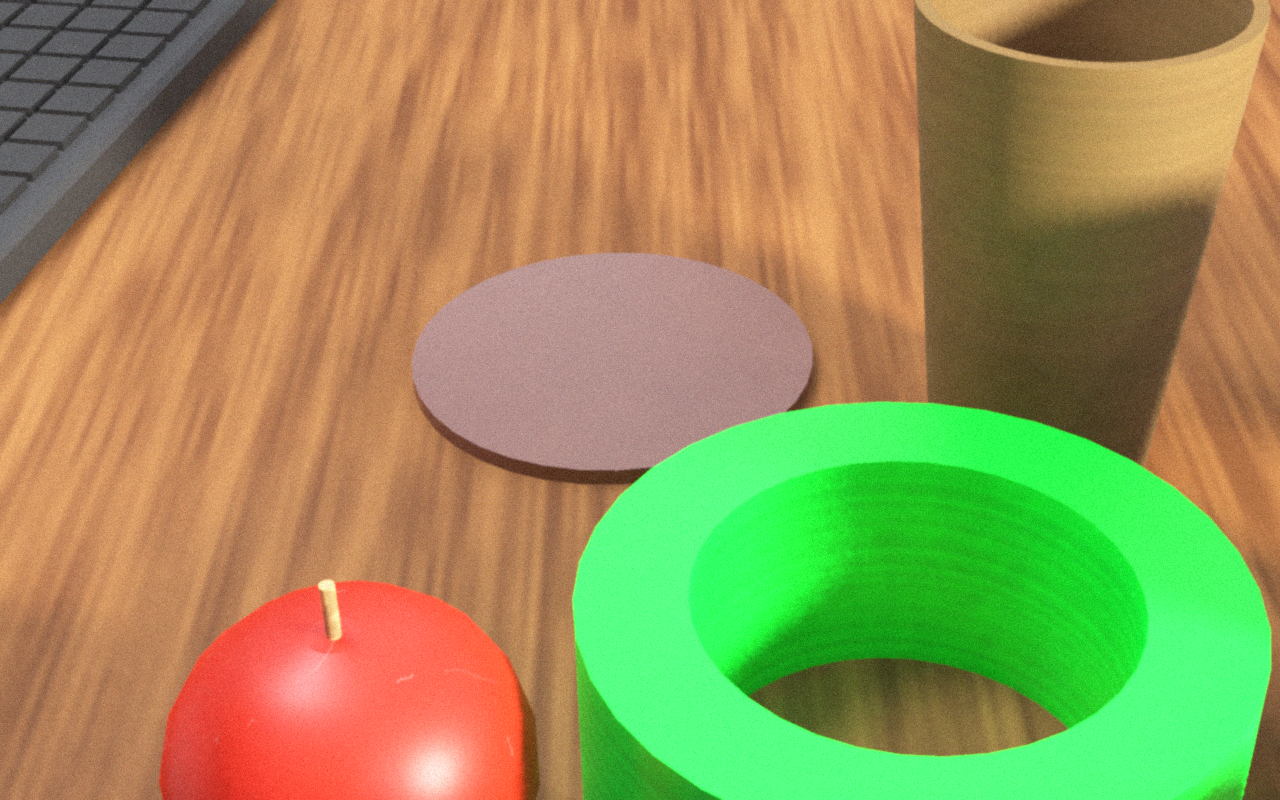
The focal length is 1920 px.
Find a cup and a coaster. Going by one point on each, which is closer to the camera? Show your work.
Cup: pixel (1072, 198), depth ~ 36.1 cm
Coaster: pixel (606, 364), depth ~ 46.1 cm
Comparison: 36.1 < 46.1
Closer: cup
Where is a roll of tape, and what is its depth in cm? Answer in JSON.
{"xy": [921, 578], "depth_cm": 36.6}
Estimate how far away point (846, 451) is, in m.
0.354
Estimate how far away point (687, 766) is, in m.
0.288
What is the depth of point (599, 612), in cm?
31.8
